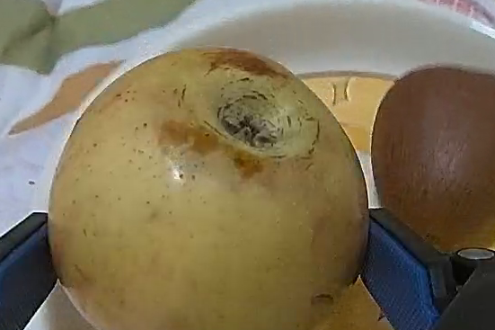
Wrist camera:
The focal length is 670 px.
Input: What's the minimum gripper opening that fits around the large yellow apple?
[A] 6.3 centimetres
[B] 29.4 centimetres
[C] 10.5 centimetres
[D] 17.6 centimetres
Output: A
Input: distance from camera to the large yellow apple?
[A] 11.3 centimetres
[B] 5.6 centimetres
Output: A
